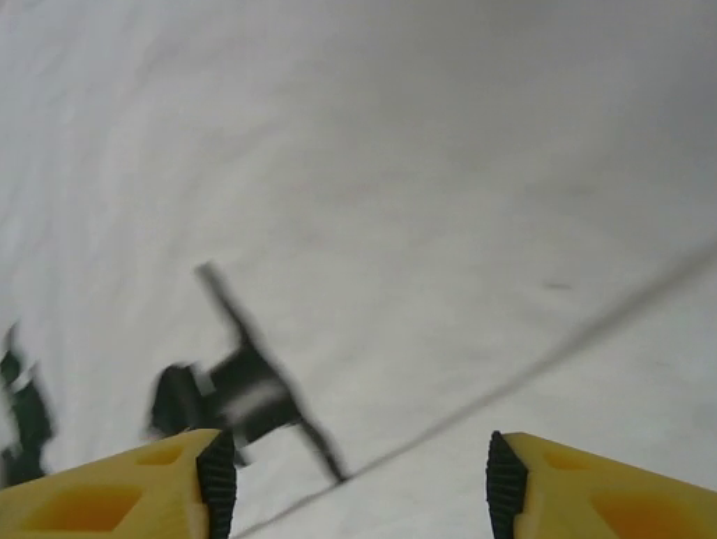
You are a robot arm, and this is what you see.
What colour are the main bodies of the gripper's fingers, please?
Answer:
Yellow or yellow-orange
Could you work out the distance between the surface at (197, 309) and the cloth near (399, 136) (centimetres)?
Answer:
Taking depth into account, the surface at (197, 309) and the cloth near (399, 136) are 12.7 cm apart.
What distance separates the cloth near (399, 136) from the camera (centimetres)?
Answer:
The cloth near (399, 136) is at a depth of 17.9 cm.
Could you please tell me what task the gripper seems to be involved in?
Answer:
The open gripper seems to be hovering over a pale, cloth-like surface, perhaps to grasp or handle it.
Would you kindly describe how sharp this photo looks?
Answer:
The photo looks rather blurry, with soft edges on the dark shapes and few crisp details.
